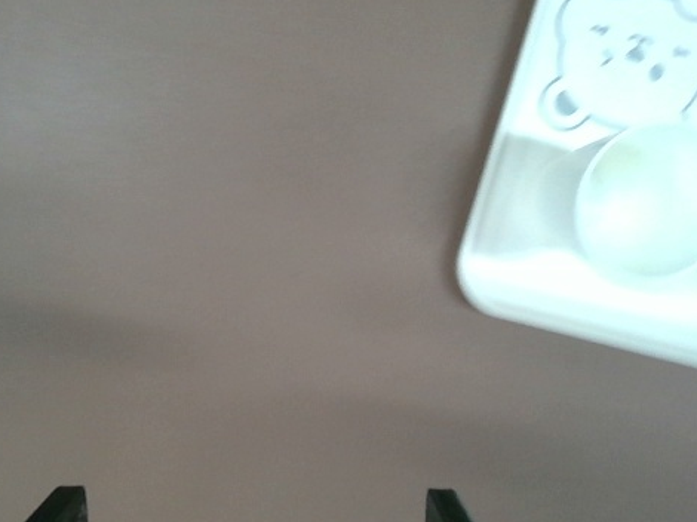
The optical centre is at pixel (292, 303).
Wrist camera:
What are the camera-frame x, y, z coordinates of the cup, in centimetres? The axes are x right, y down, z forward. (22.3, -6.5, 34.7)
